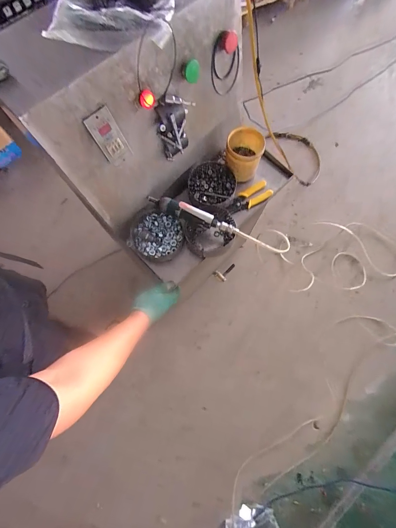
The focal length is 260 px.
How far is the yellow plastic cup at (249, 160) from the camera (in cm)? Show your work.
Edge pixels: (245, 126), (245, 182)
Physical size across the line of sight ≈ 15.7 cm
Size in pixels = 182 - 126 = 56 px
Depth = focal length · physical size / size in pixels = 260 · 15.7 / 56 = 72.9 cm
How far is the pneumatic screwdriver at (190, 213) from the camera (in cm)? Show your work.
Edge pixels: (147, 197), (233, 227)
Physical size across the line of sight ≈ 23.2 cm
Size in pixels = √((233 - 147)² + (227 - 197)²) = 91 px
Depth = focal length · physical size / size in pixels = 260 · 23.2 / 91 = 66.3 cm
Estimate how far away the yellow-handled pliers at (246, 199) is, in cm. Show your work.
Edge pixels: (230, 213), (270, 189)
Physical size across the line of sight ≈ 13.7 cm
Size in pixels = √((270 - 230)² + (213 - 189)²) = 47 px
Depth = focal length · physical size / size in pixels = 260 · 13.7 / 47 = 75.8 cm
